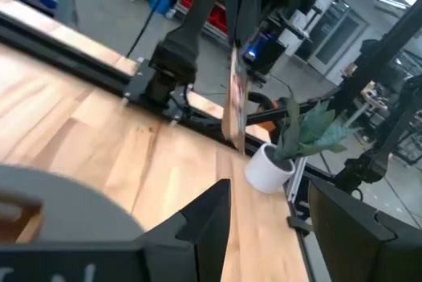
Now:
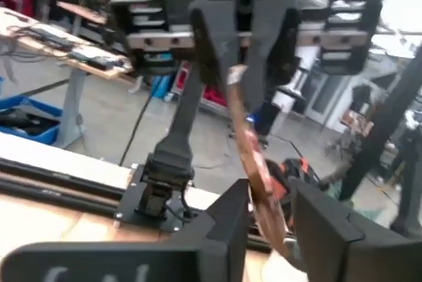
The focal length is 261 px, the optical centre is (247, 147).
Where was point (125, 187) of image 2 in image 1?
[132, 75]
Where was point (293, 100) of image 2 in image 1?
[299, 41]
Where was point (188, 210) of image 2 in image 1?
[188, 107]
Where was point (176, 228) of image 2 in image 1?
[176, 116]
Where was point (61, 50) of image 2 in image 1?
out of view
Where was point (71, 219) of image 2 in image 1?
[85, 88]
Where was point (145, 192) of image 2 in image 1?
[151, 80]
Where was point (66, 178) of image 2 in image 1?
[78, 54]
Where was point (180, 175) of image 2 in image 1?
[186, 67]
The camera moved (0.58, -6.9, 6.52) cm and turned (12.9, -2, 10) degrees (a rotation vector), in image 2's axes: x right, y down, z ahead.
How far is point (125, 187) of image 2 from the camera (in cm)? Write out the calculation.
Same point in image 1: (132, 75)
Lens distortion: small
Corrected for the turn = (132, 75) rotated by (-12.9, 2, -10) degrees = (140, 155)
Shift in y = 155 − 187 = -32 px
Pixels from centre = 155 − 147 = 8 px
Depth = (focal length × move down − pixels from centre × move ahead) / shift = (261 × (-6.9) − 8 × 6.52) / (-32) = (-1800.9 − 52.16) / (-32) = -1853.06 / (-32) = 57.9 cm
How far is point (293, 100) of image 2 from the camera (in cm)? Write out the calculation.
Same point in image 1: (299, 41)
Lens distortion: small
Corrected for the turn = (299, 41) rotated by (-12.9, 2, -10) degrees = (292, 96)
Shift in y = 96 − 100 = -4 px, too small to triangulate
Depth ≈ 417.7 cm
